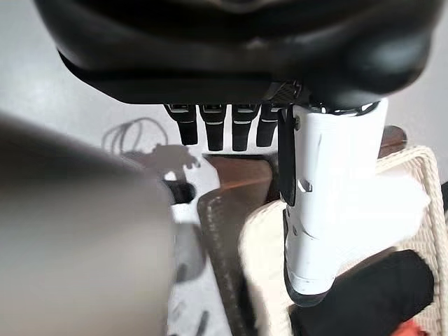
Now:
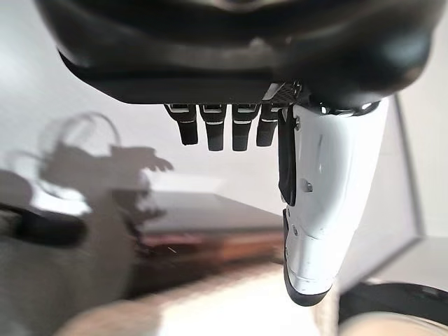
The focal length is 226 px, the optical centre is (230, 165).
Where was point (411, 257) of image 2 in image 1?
out of view
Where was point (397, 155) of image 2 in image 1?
out of view
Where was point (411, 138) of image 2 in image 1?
out of view
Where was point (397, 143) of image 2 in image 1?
out of view
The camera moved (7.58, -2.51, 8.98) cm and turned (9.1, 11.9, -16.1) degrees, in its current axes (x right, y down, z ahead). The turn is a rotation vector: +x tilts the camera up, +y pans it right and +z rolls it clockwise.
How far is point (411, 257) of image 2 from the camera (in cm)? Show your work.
Same point in image 1: out of view, so can't triangulate
Depth by eye ≈ 124.2 cm
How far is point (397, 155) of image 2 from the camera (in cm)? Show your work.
Same point in image 1: out of view, so can't triangulate
Depth by eye ≈ 141.3 cm
